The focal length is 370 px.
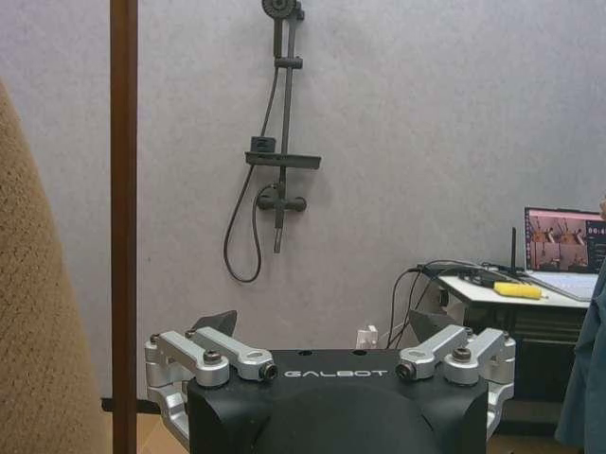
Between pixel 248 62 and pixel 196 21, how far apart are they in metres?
0.25

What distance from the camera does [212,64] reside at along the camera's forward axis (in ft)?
4.76

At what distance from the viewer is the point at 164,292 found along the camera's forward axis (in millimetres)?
1556

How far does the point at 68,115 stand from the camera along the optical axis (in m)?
1.47

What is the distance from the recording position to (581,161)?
1504mm

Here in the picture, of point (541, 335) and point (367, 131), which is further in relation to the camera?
point (367, 131)

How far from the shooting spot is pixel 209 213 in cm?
151.7

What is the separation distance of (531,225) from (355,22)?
100.7 centimetres

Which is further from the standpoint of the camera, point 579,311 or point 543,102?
point 543,102

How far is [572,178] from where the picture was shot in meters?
1.51

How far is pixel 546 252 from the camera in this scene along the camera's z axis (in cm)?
132.5

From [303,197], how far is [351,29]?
675mm

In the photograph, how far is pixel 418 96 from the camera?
4.822ft

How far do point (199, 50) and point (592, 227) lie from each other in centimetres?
162.1

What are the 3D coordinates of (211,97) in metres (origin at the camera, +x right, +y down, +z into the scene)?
(-0.367, -0.529, 1.465)

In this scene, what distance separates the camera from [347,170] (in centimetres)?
150.2

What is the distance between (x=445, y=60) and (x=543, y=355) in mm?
1114

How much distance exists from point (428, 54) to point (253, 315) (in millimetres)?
1264

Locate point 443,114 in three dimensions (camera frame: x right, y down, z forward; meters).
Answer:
(0.551, -0.467, 1.478)

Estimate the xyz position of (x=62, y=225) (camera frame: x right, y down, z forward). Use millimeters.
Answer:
(-989, -27, 1514)

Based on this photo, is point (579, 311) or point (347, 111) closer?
point (579, 311)
